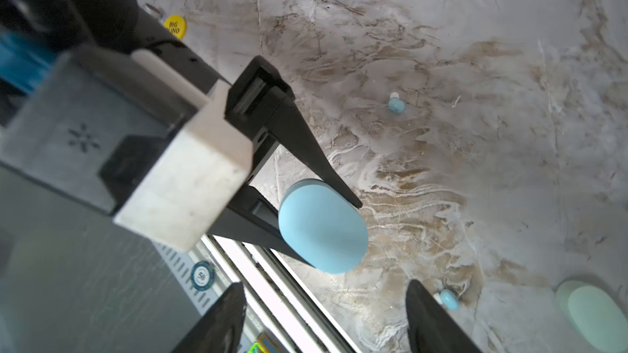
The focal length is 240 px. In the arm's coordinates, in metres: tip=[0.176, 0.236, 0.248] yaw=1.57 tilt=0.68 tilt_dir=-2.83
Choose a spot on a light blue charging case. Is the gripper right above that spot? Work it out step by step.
Light blue charging case: pixel (322, 225)
Spot straight below the gripper: (347, 264)
Offset right in the picture ~ -0.013 m
Offset up in the picture ~ 0.021 m
Picture right, in the arm's axes = (cos(yaw), sin(yaw)) = (cos(1.57), sin(1.57)) = (0.001, 1.000)
Picture up, in the arm's axes = (-sin(yaw), cos(yaw)) = (-1.000, 0.001)
Move = offset right * picture right + offset up * picture up = -0.013 * (0.001, 1.000) + 0.021 * (-1.000, 0.001) = (-0.021, -0.013) m
Goal = tip + move = (0.176, 0.236) + (-0.021, -0.013) = (0.155, 0.223) m
Length of the move = sqrt((-0.021)**2 + (-0.013)**2) = 0.025 m
Lined up (within 0.02 m)? 0.025 >= 0.02, so no
